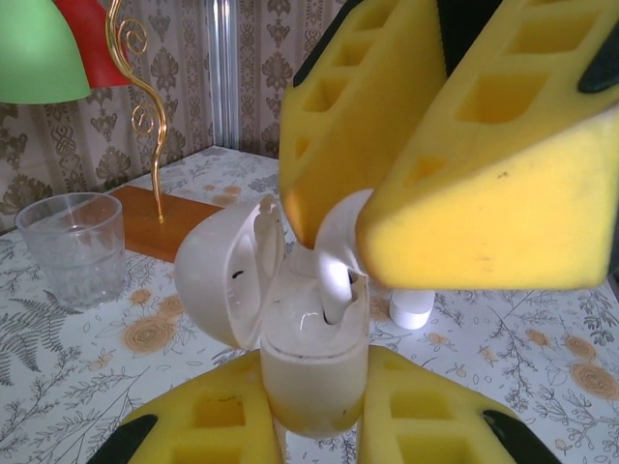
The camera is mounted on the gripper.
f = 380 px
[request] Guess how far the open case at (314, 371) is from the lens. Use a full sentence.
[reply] The z-distance from the camera to the open case at (314, 371) is 65 mm.
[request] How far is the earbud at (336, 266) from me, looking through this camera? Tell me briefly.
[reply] The depth at the earbud at (336, 266) is 66 mm.
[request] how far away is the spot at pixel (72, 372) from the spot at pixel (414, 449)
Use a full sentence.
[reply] The estimated distance from the spot at pixel (72, 372) to the spot at pixel (414, 449) is 325 mm.
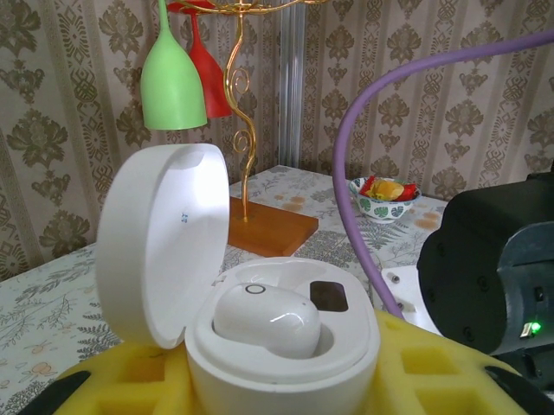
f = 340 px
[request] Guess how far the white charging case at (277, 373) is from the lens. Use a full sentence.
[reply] The z-distance from the camera to the white charging case at (277, 373) is 53 mm.
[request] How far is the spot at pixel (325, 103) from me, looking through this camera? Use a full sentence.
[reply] The depth at the spot at pixel (325, 103) is 821 mm.
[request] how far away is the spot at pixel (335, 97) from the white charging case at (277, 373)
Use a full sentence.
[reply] The estimated distance from the spot at pixel (335, 97) to the white charging case at (277, 373) is 813 mm.
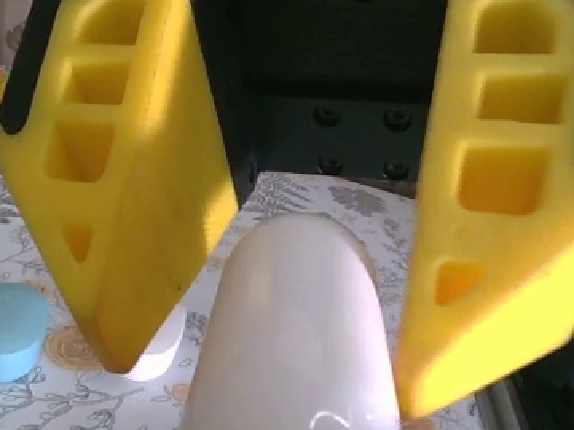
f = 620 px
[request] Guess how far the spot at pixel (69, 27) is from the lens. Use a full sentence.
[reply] The z-distance from the camera to the spot at pixel (69, 27) is 104 mm.
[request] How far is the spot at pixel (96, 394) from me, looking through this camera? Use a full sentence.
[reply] The depth at the spot at pixel (96, 394) is 326 mm.
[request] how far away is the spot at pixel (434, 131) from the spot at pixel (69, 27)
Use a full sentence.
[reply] The estimated distance from the spot at pixel (434, 131) to the spot at pixel (69, 27) is 62 mm.
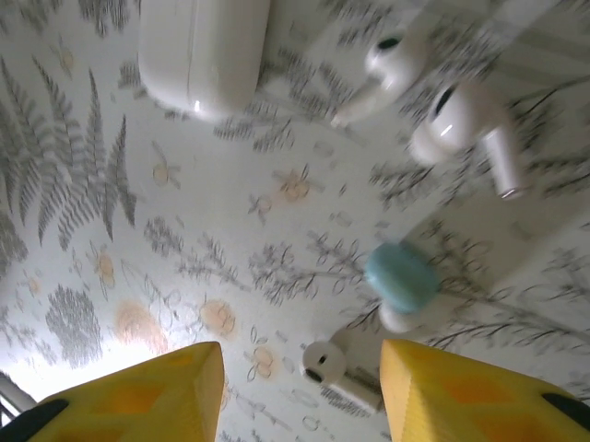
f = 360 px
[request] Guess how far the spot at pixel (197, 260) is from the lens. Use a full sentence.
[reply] The z-distance from the camera to the spot at pixel (197, 260) is 153 mm.
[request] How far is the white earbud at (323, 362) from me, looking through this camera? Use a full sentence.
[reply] The depth at the white earbud at (323, 362) is 121 mm.
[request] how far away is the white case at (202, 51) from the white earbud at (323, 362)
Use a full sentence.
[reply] The estimated distance from the white case at (202, 51) to the white earbud at (323, 362) is 105 mm.
